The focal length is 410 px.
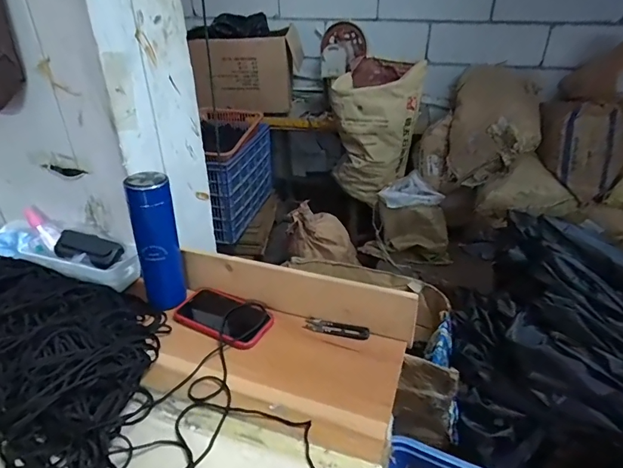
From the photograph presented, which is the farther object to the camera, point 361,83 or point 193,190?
point 361,83

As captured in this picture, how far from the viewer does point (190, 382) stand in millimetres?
553

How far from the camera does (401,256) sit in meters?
1.967

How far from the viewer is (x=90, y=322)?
58.6 centimetres

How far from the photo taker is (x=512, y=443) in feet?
3.217

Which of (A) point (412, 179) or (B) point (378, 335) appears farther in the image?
(A) point (412, 179)

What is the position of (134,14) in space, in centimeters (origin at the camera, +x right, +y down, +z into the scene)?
(-26.9, -33.4, 61.9)

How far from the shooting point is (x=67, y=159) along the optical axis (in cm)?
68.3

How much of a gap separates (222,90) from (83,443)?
6.101ft

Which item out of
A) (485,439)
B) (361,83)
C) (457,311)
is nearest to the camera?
(485,439)

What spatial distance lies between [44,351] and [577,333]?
1.000 metres

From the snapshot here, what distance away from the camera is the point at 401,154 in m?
1.829

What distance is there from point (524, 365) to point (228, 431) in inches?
27.04

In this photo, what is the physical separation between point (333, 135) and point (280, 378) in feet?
5.772

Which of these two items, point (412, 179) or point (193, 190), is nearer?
point (193, 190)

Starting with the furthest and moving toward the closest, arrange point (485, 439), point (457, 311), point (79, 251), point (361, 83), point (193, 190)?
1. point (361, 83)
2. point (457, 311)
3. point (485, 439)
4. point (193, 190)
5. point (79, 251)

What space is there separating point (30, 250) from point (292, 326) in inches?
19.13

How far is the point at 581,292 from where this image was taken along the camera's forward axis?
2.980ft

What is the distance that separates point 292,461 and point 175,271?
0.349 m

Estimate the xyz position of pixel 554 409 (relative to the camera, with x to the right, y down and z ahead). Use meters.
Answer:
(0.528, 0.382, 0.884)

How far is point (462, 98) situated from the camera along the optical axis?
1.816 meters

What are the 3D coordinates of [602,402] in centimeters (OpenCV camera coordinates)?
(61.5, 35.6, 86.0)

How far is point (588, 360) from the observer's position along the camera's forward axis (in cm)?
86.7
